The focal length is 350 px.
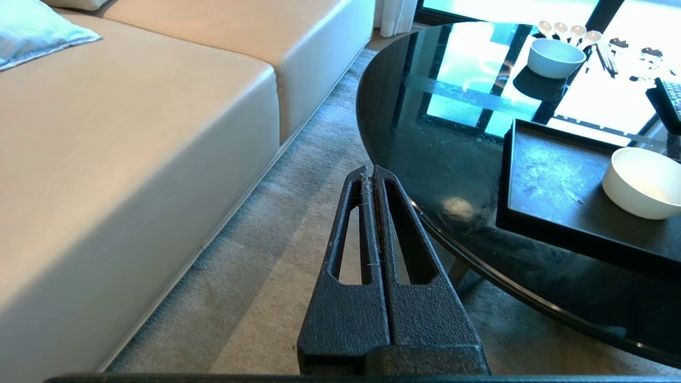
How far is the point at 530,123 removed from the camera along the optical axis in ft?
2.061

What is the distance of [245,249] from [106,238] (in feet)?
1.558

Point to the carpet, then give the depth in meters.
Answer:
[276, 255], 0.949 meters

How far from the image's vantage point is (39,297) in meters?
0.423

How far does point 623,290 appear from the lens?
423 millimetres

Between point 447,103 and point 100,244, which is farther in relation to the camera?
point 447,103

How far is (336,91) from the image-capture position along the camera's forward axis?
5.001ft

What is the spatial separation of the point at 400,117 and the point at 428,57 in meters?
0.277

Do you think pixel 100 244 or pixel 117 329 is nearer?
pixel 100 244

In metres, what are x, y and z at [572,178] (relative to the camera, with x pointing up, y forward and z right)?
(0.033, 0.546, 0.372)

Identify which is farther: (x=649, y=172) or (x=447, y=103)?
(x=447, y=103)

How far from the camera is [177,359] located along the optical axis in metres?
0.750

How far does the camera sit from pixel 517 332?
0.842 m

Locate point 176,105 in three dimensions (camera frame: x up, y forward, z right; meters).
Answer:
(0.178, 0.654, -0.309)

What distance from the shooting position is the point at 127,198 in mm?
511

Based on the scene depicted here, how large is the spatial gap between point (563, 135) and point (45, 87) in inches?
38.06

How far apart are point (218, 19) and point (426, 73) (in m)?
0.571

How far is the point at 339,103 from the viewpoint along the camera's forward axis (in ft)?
4.798
